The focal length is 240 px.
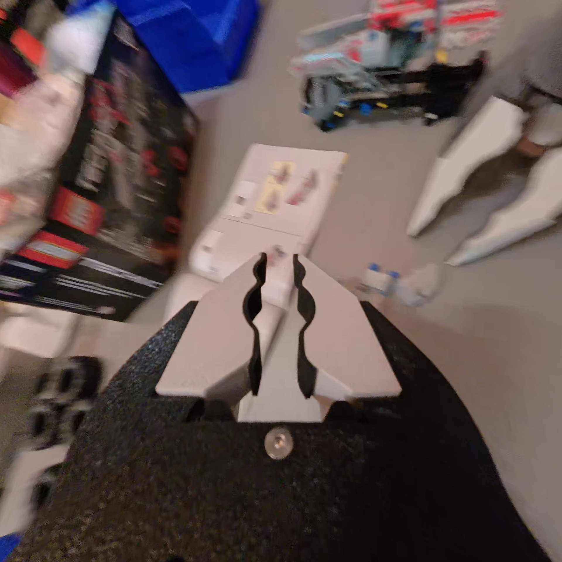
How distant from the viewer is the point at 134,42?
0.27 m

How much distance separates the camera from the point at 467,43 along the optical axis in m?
0.18

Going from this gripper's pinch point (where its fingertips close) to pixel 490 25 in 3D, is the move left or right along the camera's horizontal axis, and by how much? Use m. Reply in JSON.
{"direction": "right", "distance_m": 0.162}

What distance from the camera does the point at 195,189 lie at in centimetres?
33.5

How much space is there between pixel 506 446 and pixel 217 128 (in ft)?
1.54

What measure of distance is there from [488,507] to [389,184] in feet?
0.85

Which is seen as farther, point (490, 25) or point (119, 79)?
point (119, 79)

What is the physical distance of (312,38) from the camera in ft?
0.76

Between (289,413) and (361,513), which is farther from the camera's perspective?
(289,413)

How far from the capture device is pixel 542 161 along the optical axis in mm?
146

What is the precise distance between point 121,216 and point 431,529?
292 millimetres

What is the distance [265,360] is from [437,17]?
33.7cm

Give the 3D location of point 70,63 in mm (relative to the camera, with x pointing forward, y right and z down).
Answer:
(232, -207, -214)

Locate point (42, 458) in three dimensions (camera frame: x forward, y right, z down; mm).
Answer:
(289, -292, 218)

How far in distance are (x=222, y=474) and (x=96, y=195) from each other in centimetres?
25.9

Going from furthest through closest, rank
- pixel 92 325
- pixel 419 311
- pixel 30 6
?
pixel 30 6
pixel 92 325
pixel 419 311

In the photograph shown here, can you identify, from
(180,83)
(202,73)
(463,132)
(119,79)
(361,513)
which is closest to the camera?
(361,513)

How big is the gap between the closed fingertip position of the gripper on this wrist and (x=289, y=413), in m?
0.15

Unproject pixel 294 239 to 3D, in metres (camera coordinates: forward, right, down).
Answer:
(0.256, 0.014, -0.045)

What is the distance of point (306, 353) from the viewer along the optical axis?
0.07 metres

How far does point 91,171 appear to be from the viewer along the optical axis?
213 millimetres

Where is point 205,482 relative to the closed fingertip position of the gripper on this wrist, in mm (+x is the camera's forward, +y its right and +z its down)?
(-108, -14, 52)

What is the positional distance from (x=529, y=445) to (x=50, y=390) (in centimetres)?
46.6

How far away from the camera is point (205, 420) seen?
6.0 centimetres

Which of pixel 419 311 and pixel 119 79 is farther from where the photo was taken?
pixel 119 79

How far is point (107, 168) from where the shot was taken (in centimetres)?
22.8

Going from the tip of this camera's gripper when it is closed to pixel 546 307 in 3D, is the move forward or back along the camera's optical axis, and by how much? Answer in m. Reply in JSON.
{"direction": "forward", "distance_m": 0.027}
